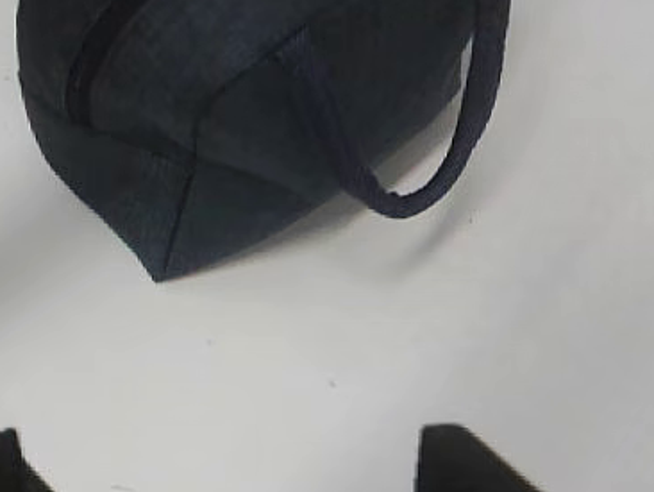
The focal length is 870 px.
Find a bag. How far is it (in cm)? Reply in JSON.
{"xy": [243, 54], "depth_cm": 33.1}
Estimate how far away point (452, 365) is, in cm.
47.6
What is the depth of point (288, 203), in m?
0.411
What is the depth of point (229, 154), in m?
0.337
